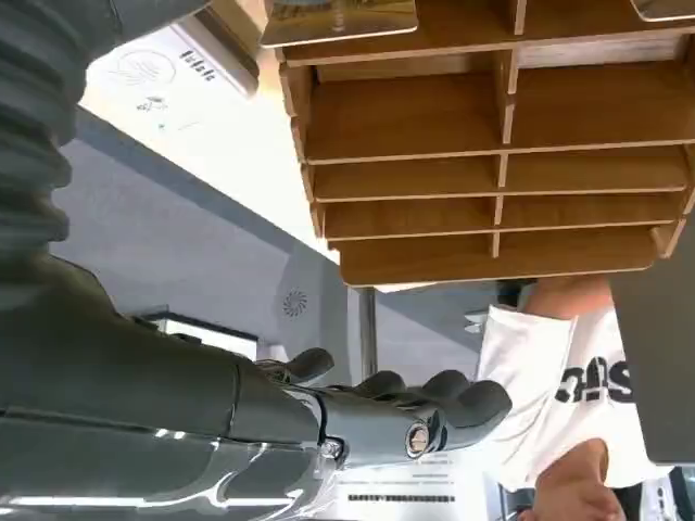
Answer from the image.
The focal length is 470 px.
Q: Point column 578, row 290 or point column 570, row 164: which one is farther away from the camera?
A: Point column 578, row 290.
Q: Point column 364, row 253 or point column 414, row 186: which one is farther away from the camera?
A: Point column 364, row 253.
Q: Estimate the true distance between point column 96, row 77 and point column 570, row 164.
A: Approximately 28 centimeters.
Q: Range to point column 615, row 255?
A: Approximately 27 centimeters.
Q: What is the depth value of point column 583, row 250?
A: Approximately 27 centimeters.
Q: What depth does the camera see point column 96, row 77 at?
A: Approximately 29 centimeters.
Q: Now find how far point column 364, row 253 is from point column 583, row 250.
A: Approximately 13 centimeters.
